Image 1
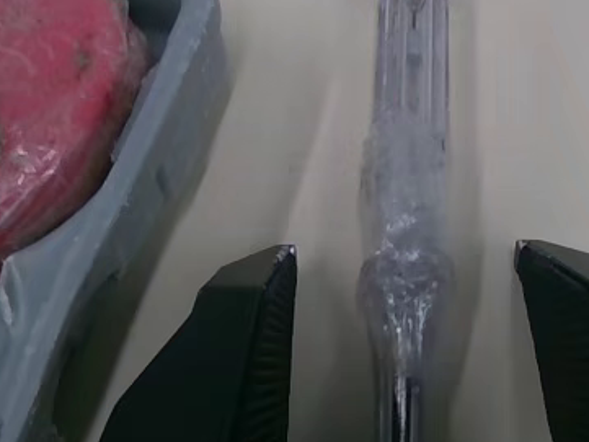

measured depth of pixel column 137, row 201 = 9.8 cm
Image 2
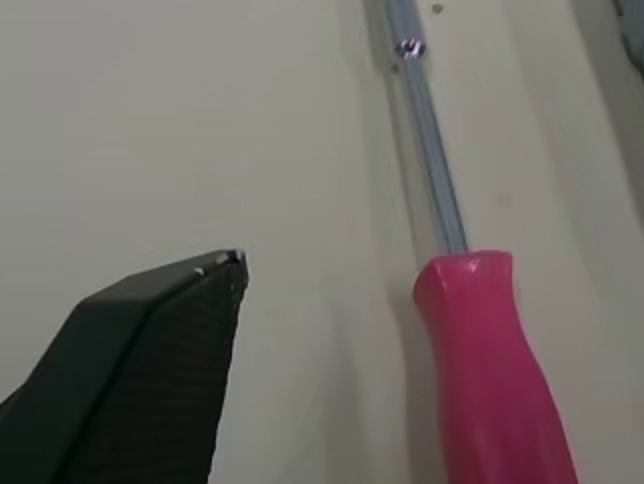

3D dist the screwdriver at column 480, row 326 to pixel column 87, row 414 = 8.6 cm
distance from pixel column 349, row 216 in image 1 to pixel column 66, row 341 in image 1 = 5.0 cm
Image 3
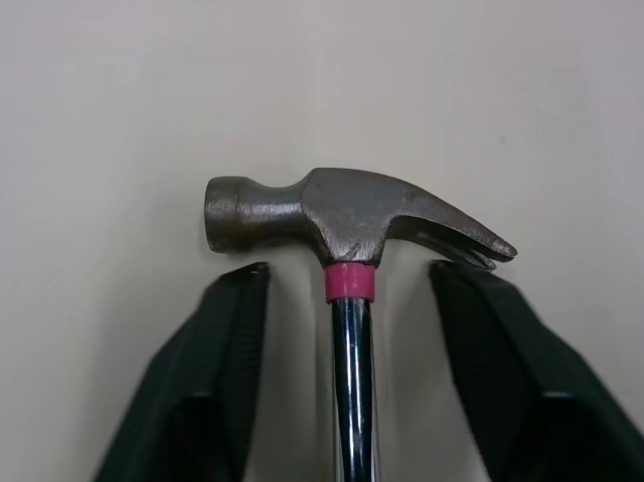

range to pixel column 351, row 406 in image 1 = 9.6 cm
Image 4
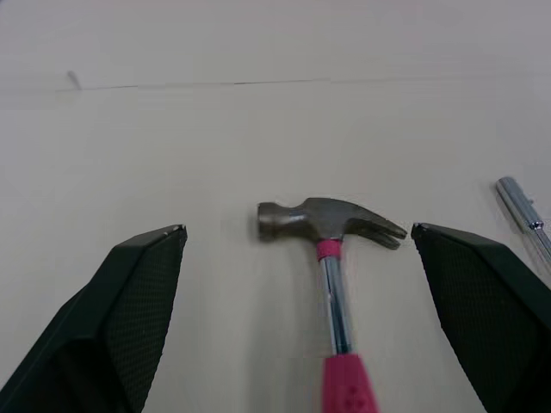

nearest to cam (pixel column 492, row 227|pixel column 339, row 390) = pixel column 339, row 390
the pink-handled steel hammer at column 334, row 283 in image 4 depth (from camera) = 16.0 cm
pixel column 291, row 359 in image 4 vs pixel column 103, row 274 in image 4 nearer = pixel column 103, row 274 in image 4
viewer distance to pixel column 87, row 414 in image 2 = 6.6 cm
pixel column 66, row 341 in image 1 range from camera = 8.8 cm
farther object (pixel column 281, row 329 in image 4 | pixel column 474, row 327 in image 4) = pixel column 281, row 329 in image 4
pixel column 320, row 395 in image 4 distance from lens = 14.5 cm
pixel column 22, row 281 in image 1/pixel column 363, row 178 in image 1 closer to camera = pixel column 22, row 281 in image 1
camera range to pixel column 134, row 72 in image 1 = 10.5 cm
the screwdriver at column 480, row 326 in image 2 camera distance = 13.9 cm
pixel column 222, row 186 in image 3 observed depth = 9.5 cm
